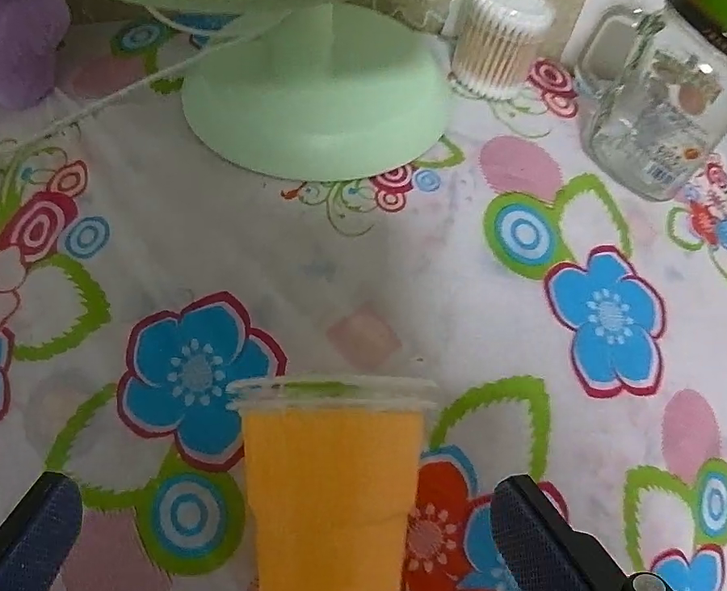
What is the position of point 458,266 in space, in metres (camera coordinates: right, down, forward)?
(0.050, -0.016, 0.260)

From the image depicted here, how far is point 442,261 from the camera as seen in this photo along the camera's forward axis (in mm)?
260

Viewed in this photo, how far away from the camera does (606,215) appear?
0.292 metres

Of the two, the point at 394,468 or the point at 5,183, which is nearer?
the point at 394,468

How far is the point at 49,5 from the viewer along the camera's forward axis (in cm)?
24.7

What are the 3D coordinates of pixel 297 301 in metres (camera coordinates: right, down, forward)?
(-0.032, 0.003, 0.240)

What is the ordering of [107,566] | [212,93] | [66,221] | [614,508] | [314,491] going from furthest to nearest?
[212,93] → [66,221] → [614,508] → [107,566] → [314,491]

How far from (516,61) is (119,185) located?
0.265 metres

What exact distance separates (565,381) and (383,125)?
0.171 meters

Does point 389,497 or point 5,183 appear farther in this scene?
point 5,183

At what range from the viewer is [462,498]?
0.679ft

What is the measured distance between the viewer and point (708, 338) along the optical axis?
0.863 feet

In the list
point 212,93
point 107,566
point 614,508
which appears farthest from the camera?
point 212,93

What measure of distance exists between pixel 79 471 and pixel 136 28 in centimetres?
33.9

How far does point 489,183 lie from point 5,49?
33.1 cm

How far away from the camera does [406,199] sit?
27.5cm

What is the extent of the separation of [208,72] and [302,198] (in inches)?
4.27

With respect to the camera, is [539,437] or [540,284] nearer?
[539,437]

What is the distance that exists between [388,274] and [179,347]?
10.9cm

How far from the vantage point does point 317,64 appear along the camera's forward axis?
27.7cm

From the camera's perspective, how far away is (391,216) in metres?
0.269

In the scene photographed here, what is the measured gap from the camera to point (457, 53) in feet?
1.063

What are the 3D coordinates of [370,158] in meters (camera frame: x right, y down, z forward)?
(0.005, -0.077, 0.276)
